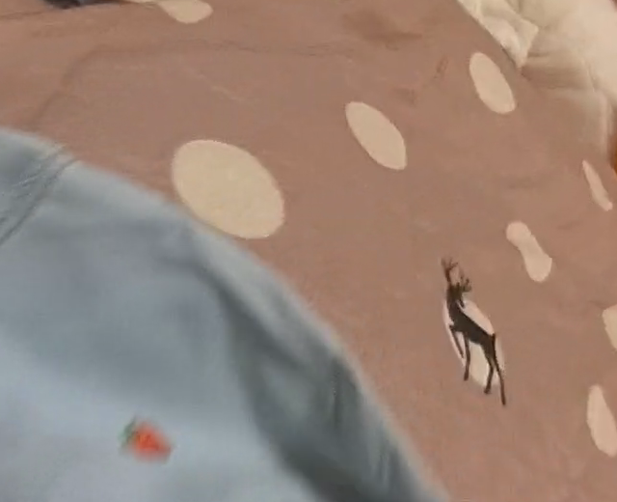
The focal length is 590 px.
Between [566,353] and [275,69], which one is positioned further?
[566,353]

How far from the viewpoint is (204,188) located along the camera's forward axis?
30.3cm

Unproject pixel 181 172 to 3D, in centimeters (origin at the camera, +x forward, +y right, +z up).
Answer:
(29.8, -6.3, 4.1)

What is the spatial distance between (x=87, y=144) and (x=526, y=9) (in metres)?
0.668

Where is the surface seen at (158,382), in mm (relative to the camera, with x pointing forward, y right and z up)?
(195, -51, -44)

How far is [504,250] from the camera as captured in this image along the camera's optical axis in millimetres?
527

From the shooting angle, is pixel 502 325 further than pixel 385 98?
No

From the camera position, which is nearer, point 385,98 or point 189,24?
point 189,24

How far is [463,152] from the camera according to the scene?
55.1cm

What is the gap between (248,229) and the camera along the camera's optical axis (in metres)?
0.306

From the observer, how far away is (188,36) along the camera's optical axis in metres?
0.377

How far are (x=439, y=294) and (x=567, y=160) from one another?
34.5 cm

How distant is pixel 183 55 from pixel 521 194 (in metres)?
0.379

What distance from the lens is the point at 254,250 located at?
300 millimetres

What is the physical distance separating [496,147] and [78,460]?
0.510 meters

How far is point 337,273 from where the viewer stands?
337mm

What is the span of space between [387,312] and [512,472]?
0.134 meters

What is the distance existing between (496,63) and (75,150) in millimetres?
485

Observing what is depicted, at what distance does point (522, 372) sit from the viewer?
1.408 ft

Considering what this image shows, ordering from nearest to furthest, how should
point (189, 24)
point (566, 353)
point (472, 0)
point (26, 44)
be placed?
point (26, 44)
point (189, 24)
point (566, 353)
point (472, 0)

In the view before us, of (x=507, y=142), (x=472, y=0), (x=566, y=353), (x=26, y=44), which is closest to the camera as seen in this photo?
(x=26, y=44)

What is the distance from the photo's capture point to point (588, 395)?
19.52 inches

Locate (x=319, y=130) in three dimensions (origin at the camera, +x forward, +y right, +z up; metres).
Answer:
(0.417, 0.009, 0.085)
